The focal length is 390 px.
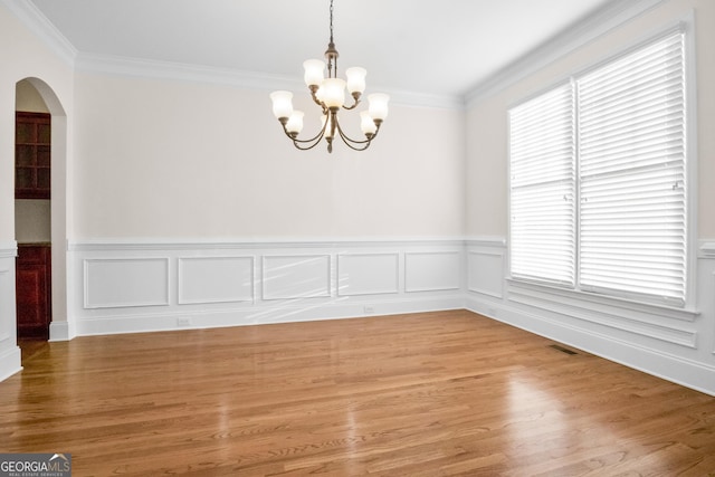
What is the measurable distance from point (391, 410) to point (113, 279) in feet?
11.5

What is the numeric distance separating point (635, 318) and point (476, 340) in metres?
1.38

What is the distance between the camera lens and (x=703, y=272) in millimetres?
2744

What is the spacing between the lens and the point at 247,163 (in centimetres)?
473

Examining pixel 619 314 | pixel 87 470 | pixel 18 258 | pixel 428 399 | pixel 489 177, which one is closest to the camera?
pixel 87 470

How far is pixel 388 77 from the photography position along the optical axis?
479 centimetres

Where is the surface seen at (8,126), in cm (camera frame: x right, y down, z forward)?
(-278, -89, 313)

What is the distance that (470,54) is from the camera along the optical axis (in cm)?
419

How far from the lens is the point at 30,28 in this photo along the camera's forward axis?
11.1 ft

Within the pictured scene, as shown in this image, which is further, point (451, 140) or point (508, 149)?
point (451, 140)

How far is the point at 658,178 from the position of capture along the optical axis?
3.01 m

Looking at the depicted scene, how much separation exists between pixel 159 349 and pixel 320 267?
6.57ft

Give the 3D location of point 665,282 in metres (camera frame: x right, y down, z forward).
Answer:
(2.32, 0.33, 2.96)

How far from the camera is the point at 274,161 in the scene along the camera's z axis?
482cm

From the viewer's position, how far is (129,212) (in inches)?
172

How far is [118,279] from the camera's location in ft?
14.2

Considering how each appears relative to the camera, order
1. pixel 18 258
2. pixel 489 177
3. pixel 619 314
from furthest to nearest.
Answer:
pixel 489 177 → pixel 18 258 → pixel 619 314

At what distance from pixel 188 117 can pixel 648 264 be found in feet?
15.6

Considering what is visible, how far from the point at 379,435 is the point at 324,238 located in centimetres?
309

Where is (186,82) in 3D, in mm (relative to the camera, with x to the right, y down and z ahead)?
(-1969, -1796, 4516)

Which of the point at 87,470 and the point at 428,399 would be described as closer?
the point at 87,470

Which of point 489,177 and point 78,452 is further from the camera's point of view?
point 489,177

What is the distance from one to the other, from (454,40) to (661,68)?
1749 mm
